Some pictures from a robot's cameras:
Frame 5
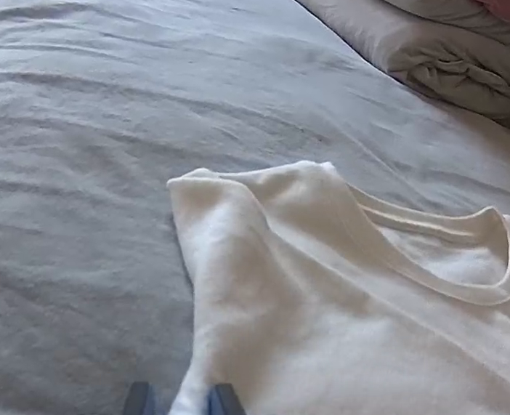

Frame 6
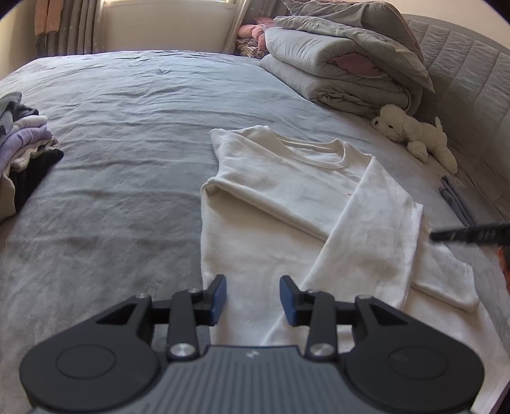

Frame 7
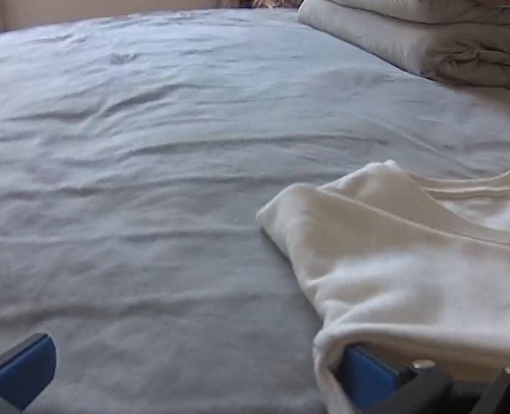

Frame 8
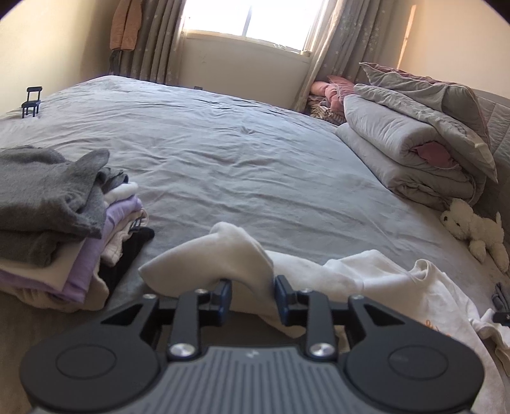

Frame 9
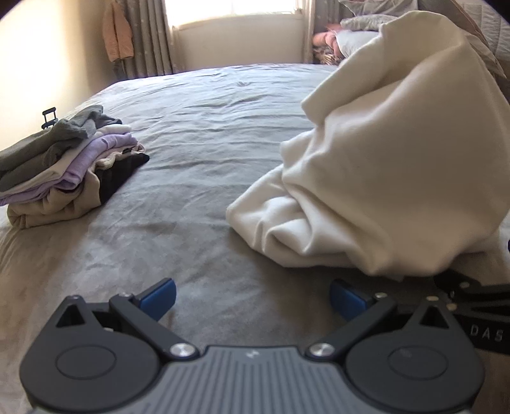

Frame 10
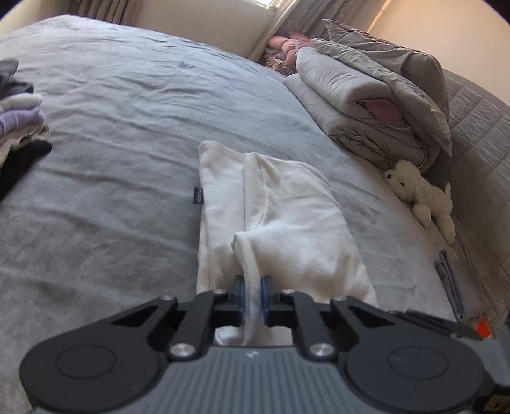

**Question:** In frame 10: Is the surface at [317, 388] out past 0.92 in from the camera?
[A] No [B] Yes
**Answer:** B

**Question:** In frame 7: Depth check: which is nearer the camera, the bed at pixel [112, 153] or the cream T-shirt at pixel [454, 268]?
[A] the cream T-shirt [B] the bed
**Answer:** A

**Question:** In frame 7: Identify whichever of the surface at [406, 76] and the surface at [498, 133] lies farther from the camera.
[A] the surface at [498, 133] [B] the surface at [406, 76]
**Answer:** B

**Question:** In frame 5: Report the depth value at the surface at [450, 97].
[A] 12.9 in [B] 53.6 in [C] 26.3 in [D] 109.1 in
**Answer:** C

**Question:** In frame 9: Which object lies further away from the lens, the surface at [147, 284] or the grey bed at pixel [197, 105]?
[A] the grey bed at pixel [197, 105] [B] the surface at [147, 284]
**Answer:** A

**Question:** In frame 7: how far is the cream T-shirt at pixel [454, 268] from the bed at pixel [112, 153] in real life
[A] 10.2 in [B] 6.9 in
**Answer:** A

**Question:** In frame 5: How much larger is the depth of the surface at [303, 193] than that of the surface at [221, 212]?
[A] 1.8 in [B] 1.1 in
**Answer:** A

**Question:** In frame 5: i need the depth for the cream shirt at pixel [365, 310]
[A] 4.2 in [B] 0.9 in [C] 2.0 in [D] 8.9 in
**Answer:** D

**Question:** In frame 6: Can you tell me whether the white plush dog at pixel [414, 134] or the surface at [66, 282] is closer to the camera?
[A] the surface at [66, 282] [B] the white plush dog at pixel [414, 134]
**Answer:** A

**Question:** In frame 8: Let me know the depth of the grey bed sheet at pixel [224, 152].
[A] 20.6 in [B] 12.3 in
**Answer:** A

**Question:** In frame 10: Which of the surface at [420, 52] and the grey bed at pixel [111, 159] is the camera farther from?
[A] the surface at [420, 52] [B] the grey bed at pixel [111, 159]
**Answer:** A

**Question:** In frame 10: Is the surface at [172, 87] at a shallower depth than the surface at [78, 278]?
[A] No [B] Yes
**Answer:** A

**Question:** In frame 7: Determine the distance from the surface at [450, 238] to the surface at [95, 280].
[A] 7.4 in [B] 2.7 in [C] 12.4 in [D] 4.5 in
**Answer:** A

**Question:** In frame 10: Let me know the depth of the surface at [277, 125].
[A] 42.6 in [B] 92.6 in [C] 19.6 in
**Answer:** C

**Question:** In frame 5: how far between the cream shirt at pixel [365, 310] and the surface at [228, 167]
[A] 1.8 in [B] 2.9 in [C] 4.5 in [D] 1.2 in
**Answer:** C

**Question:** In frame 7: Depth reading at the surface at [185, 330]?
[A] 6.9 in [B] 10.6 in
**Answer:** A

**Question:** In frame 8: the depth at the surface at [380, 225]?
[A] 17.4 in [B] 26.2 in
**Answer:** A

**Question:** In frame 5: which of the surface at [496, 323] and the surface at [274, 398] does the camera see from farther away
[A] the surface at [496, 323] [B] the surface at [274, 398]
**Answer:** A

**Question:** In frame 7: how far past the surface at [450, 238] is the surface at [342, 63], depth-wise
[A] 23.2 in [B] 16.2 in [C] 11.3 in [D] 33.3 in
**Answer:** B

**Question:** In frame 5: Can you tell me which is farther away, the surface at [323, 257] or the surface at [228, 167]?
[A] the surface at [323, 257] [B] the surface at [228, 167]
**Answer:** B

